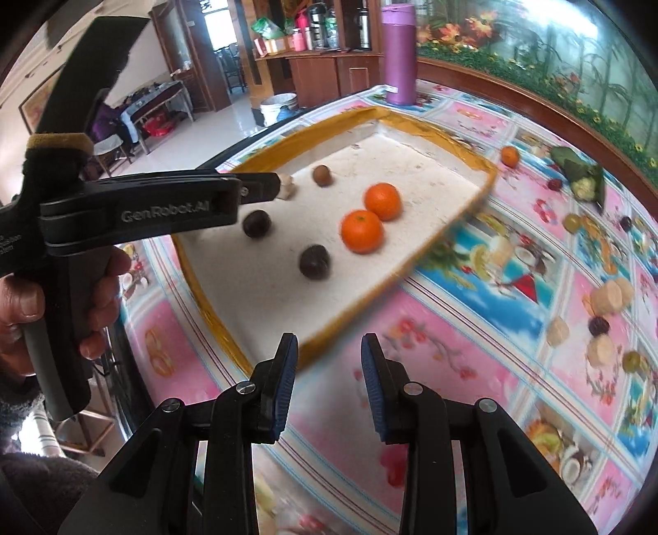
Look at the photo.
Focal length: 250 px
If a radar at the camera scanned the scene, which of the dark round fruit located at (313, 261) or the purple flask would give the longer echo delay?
the purple flask
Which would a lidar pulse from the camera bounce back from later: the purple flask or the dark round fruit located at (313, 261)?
the purple flask
